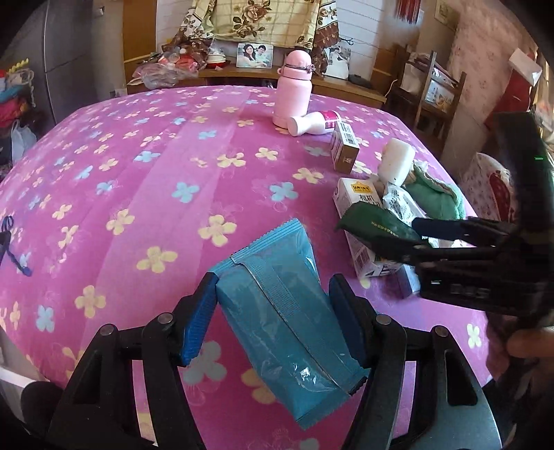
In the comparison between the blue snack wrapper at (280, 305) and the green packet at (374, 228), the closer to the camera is the blue snack wrapper.
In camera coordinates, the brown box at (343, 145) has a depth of eleven inches.
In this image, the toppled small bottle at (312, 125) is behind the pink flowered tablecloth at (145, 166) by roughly three inches.
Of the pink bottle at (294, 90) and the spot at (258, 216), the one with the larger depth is the pink bottle at (294, 90).
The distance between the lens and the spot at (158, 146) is thirteen inches.
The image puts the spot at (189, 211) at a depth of nine inches.
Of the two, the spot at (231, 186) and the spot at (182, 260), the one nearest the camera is the spot at (182, 260).
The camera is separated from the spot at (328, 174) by twelve inches.
